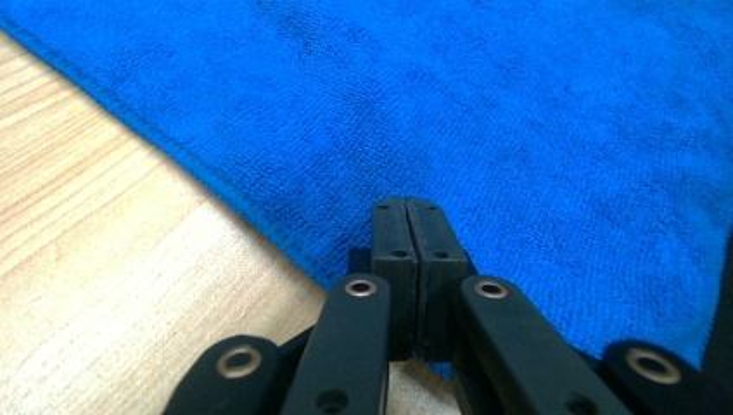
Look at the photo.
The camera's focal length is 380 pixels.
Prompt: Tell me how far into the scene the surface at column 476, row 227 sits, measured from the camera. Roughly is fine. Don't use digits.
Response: Fifteen centimetres.

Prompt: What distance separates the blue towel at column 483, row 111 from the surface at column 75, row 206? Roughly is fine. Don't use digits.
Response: Seventeen centimetres.

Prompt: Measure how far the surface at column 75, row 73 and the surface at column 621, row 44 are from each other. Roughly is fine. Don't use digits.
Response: Twenty-eight centimetres.

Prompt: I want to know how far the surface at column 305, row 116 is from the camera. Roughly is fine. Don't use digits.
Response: Sixteen centimetres.

